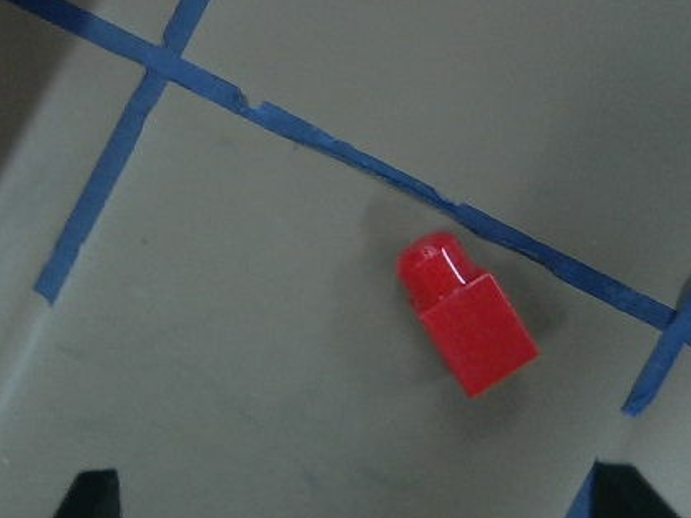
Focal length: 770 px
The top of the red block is 0.032 m above the table.
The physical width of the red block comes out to 0.030 m.
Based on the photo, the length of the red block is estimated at 0.059 m.
